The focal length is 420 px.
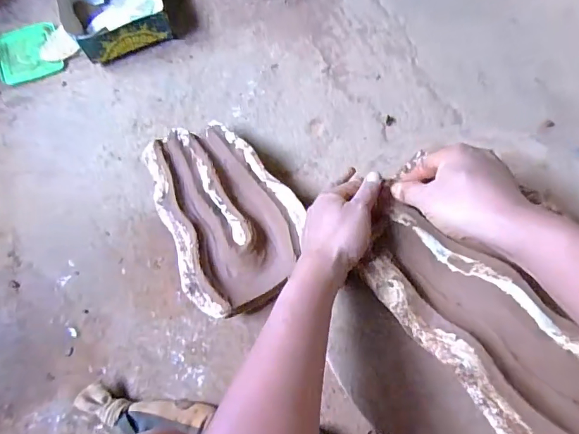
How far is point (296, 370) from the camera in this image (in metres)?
0.333

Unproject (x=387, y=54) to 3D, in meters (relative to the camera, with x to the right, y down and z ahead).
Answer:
(0.208, -0.341, 0.886)

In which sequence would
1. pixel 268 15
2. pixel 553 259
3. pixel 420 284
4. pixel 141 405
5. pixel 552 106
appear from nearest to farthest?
pixel 553 259, pixel 420 284, pixel 141 405, pixel 552 106, pixel 268 15

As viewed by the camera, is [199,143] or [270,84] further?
[270,84]

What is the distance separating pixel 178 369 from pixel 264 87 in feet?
1.859

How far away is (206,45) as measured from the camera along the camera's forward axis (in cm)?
91.1

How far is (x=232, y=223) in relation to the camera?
74.3 centimetres

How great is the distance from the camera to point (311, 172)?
82.2cm

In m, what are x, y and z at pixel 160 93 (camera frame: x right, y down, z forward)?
(-0.266, -0.255, 0.893)

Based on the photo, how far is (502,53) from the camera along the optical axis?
0.873 m

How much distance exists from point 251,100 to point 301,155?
0.523 ft

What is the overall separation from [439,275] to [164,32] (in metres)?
0.755

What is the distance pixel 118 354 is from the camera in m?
0.736

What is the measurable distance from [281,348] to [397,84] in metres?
0.686

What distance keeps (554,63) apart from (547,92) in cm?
6.9

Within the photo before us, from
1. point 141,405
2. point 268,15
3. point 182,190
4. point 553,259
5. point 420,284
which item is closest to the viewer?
point 553,259

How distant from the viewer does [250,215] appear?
73.5 centimetres

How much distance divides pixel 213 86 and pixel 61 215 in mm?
390

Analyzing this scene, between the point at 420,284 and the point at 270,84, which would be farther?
the point at 270,84

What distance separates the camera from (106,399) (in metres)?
0.682

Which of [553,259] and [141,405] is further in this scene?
[141,405]

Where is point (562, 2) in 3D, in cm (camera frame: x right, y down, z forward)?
(59.1, -46.3, 89.5)

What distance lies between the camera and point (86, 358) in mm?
734
